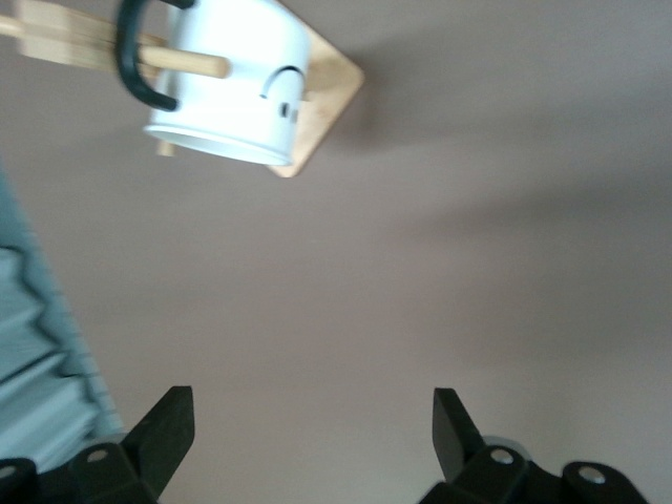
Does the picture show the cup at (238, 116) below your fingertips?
No.
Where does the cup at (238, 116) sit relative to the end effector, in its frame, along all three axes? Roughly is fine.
48 mm to the left, 136 mm up and 81 mm forward, relative to the hand.
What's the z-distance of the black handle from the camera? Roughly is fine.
That's 201 mm.
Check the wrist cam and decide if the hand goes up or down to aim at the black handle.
Up, as the camera sees it.
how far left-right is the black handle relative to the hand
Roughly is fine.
Estimate: 94 mm to the left.
